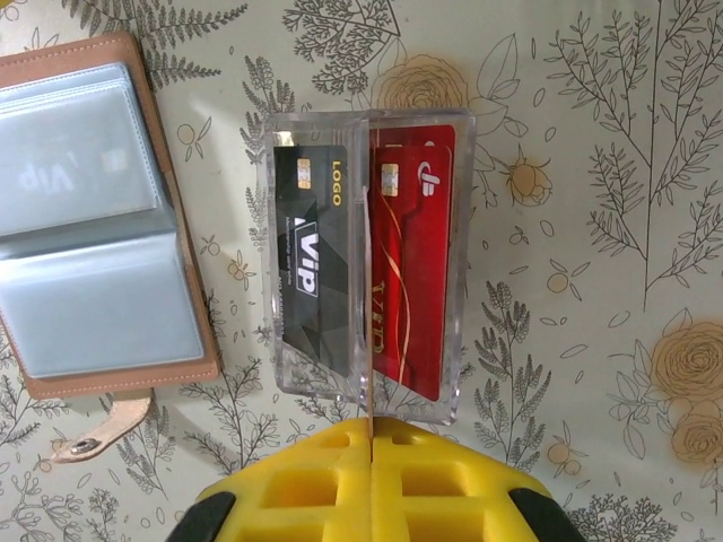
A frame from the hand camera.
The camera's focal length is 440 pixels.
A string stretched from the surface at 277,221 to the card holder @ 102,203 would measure 8.1 centimeters.
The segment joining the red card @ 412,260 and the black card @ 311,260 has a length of 4.3 centimeters.
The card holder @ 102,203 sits 19.3 centimeters from the camera.
